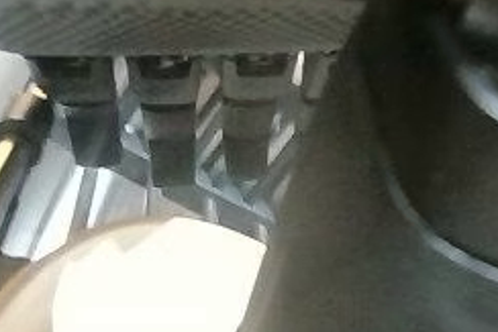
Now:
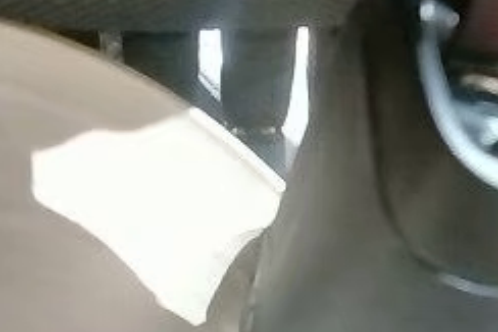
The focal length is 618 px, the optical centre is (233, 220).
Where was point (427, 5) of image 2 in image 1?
moved
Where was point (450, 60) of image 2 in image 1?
on the gripper
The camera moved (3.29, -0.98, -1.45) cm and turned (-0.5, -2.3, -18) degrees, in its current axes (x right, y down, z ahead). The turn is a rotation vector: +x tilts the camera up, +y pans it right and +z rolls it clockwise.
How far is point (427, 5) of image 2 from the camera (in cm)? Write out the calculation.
Same point in image 1: it moved, so can't triangulate
Depth ≈ 5.4 cm
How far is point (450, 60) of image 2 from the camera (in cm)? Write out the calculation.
Same point in image 1: it moves with the camera, so can't triangulate
Depth ≈ 5.3 cm
